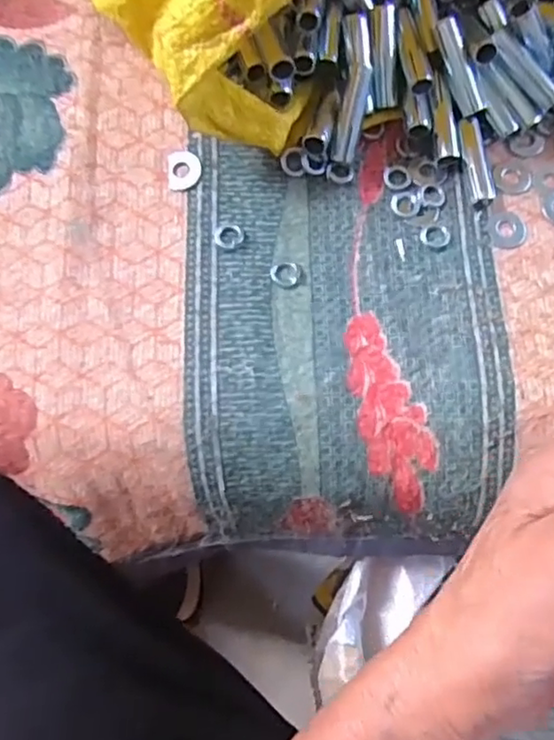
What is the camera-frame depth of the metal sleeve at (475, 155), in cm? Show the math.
Opposite edges: (464, 118), (483, 206)
Actual size across the line of sight ≈ 4.2 cm
Apparent size = √((483 - 464)² + (206 - 118)²) = 90 px
Focal length ≈ 630 px
Distance from the camera = focal length × actual size / apparent size = 630 × 4.2 / 90 = 29.4 cm
